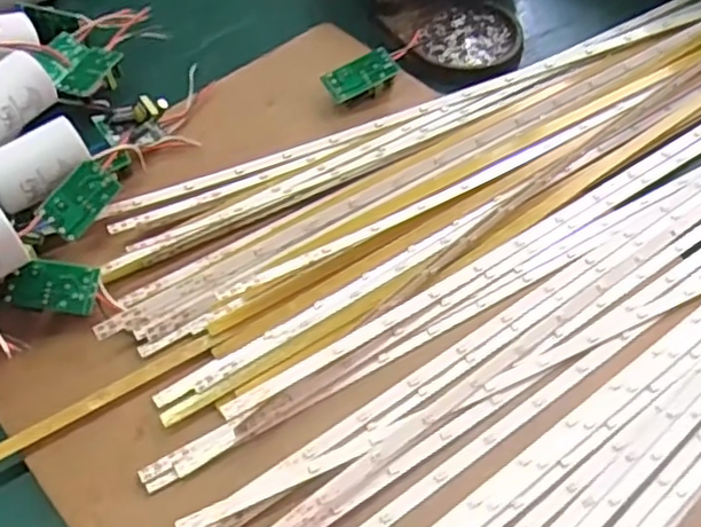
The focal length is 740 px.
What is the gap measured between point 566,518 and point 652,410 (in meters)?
0.058

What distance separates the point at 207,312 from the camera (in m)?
0.315

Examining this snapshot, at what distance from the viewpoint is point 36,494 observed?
0.281m

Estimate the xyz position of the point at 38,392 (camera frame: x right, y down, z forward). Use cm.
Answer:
(-12.6, 5.2, 30.0)

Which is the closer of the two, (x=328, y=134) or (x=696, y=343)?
(x=696, y=343)

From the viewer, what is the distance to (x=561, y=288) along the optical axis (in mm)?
323

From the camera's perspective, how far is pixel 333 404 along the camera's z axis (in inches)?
11.55

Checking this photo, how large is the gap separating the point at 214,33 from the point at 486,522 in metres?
0.309

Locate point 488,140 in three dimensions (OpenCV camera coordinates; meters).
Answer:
(0.069, -0.061, 0.371)

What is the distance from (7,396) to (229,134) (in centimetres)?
16.4

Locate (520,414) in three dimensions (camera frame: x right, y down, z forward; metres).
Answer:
(0.066, 0.059, 0.290)

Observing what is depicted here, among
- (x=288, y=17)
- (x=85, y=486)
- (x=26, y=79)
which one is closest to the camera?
(x=85, y=486)

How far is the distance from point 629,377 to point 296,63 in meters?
0.242

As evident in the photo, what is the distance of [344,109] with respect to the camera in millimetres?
393

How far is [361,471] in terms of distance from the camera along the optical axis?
0.885 feet

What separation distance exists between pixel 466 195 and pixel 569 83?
10.1cm

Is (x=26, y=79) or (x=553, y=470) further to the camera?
(x=26, y=79)

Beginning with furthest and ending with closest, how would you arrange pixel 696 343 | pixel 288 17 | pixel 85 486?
pixel 288 17, pixel 696 343, pixel 85 486

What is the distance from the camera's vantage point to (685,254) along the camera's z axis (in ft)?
1.101

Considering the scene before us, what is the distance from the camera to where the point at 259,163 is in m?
0.369

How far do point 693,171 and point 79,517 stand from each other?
315 millimetres

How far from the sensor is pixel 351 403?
29.2 cm

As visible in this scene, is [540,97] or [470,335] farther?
[540,97]
